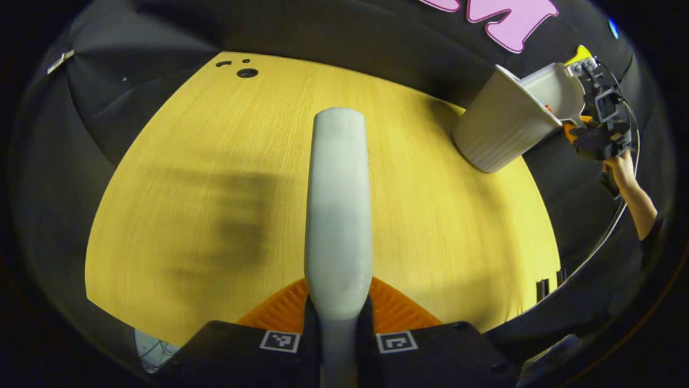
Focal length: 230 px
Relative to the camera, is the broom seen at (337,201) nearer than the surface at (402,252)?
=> yes
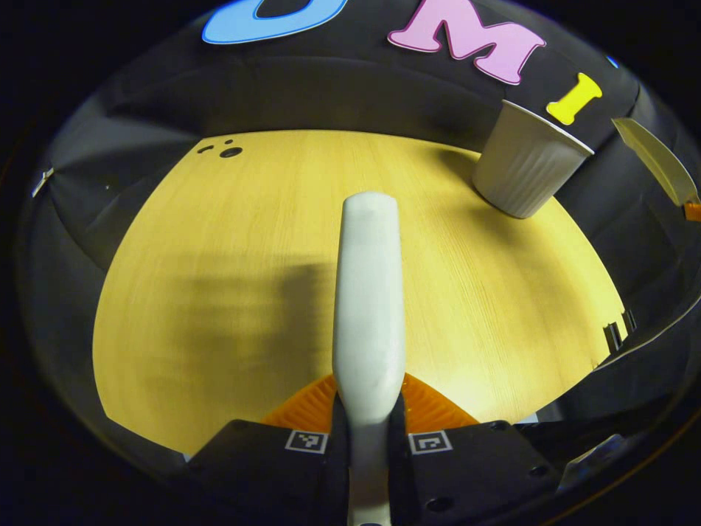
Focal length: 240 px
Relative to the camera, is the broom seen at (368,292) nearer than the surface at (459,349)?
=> yes
